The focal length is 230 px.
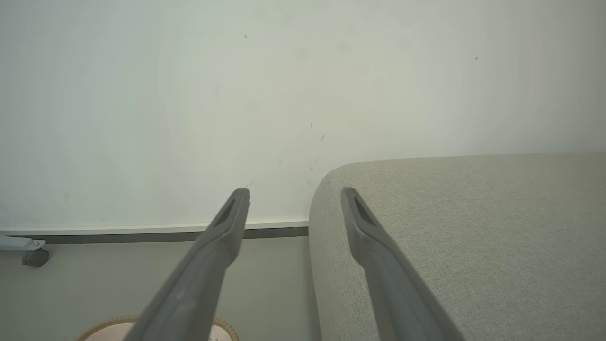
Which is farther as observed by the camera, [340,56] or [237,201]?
[340,56]

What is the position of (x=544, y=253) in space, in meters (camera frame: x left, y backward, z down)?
(-0.269, -0.241, 0.073)

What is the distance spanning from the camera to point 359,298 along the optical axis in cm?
26.6

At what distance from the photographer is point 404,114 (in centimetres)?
59.5

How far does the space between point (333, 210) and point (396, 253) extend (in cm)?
33.4

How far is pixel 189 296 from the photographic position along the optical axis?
0.200 feet

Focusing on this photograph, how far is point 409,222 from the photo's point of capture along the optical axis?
0.314 metres

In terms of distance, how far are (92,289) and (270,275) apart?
50.8cm

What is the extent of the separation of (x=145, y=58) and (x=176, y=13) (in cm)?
12.6

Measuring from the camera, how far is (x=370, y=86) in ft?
1.838

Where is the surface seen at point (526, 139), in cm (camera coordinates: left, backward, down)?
(-64.7, -63.4, -14.0)

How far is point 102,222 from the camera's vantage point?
0.726 meters

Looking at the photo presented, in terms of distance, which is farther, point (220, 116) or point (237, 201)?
point (220, 116)

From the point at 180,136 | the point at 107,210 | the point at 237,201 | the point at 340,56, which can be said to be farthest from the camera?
the point at 107,210

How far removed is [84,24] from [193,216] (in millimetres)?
542

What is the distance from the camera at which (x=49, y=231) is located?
719mm

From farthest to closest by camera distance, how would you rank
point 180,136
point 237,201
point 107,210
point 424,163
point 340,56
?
point 107,210 > point 180,136 > point 340,56 > point 424,163 > point 237,201

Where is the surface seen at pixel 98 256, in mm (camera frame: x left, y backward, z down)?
(676, -724, 227)

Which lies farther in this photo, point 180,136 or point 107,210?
point 107,210

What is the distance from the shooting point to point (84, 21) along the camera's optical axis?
0.469 m

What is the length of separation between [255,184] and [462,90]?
606mm

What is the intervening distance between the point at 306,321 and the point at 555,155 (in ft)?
2.164

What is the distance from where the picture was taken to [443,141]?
0.632 meters
